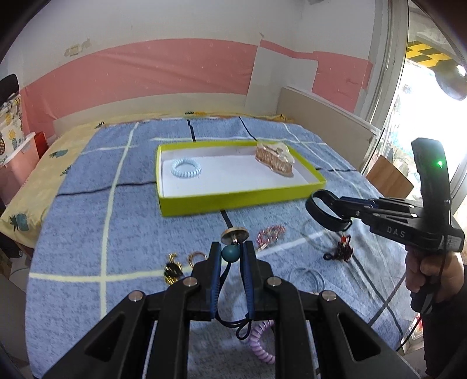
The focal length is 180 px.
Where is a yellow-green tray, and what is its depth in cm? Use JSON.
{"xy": [239, 201], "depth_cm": 24.3}
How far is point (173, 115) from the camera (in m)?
1.22
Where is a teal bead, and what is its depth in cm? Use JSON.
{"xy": [230, 253], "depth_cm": 11.2}
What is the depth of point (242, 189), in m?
0.29
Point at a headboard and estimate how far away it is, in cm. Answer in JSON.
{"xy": [327, 122], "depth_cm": 96.0}
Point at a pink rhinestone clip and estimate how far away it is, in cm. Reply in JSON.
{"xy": [270, 233], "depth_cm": 22.2}
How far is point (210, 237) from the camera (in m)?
0.21
